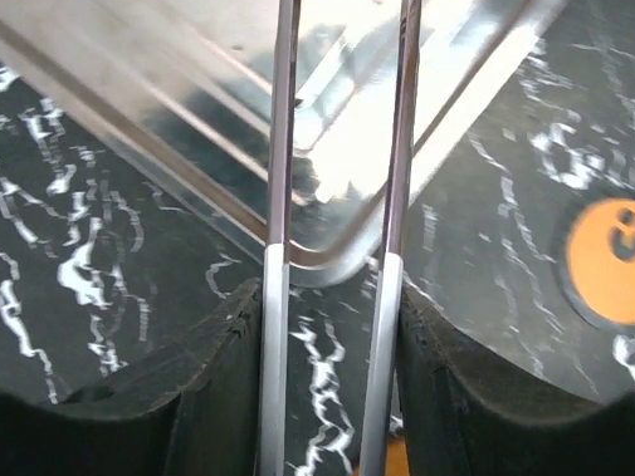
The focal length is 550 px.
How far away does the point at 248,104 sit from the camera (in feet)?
1.10

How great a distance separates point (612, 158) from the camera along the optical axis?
315mm

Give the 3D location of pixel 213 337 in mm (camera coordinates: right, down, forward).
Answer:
(-19, 18, 102)

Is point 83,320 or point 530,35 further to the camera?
point 83,320

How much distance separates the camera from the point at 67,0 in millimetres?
343

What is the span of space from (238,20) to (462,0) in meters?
0.14

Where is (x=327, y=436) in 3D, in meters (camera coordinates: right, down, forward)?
(0.007, 0.126, 0.346)

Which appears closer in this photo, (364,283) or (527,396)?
(527,396)

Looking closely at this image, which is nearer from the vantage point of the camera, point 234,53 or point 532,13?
point 532,13

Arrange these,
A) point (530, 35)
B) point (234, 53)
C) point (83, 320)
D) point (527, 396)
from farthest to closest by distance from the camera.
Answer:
point (83, 320)
point (234, 53)
point (530, 35)
point (527, 396)

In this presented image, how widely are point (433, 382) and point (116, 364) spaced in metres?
0.31

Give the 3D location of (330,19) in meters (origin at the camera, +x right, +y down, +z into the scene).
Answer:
(0.008, -0.133, 0.327)

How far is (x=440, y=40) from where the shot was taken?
1.050 feet

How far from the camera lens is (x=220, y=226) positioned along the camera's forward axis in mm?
335

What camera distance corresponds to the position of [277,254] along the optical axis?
13.1cm

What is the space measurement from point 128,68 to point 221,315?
0.899 ft

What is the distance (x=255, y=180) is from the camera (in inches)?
13.27

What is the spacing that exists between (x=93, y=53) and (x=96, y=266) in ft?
0.44

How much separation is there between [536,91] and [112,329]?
0.30 meters

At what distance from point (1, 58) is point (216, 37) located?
0.441ft

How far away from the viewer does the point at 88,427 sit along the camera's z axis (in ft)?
0.15

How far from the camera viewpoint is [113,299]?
13.96 inches

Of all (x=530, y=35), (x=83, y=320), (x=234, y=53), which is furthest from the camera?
(x=83, y=320)
